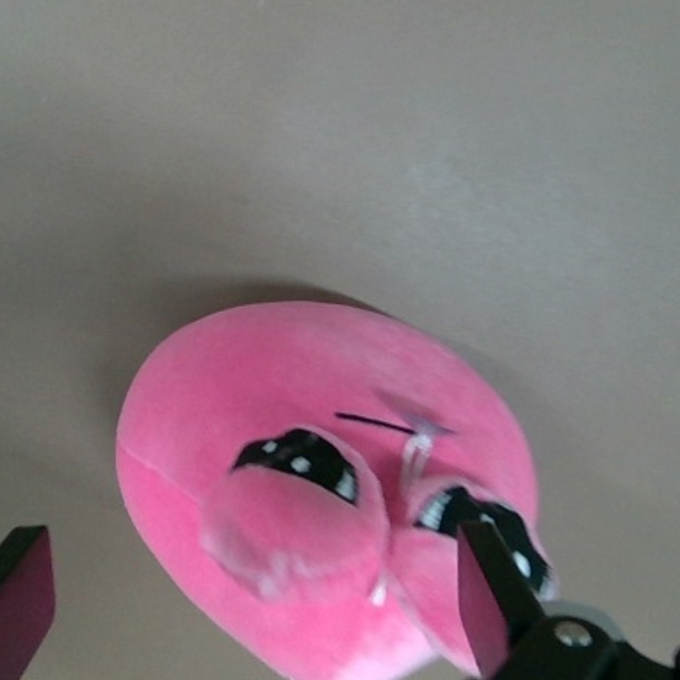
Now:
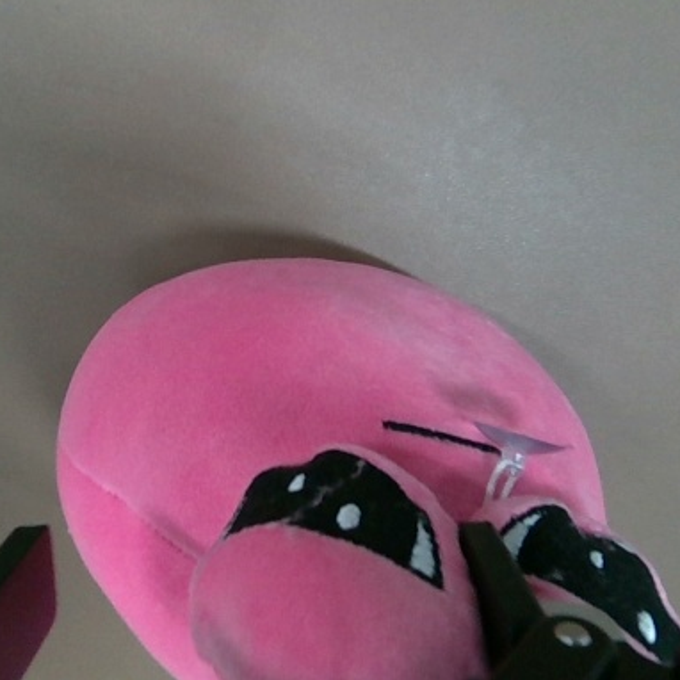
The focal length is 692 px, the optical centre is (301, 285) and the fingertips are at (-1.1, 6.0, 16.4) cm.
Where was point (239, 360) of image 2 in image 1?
[238, 373]
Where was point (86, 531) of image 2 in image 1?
[133, 497]
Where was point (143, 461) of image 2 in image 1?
[172, 445]
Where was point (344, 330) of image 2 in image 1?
[313, 350]
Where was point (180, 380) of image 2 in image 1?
[198, 388]
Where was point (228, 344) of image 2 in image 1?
[231, 362]
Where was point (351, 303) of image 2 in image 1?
[321, 332]
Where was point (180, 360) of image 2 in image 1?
[198, 375]
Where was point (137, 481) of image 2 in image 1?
[168, 459]
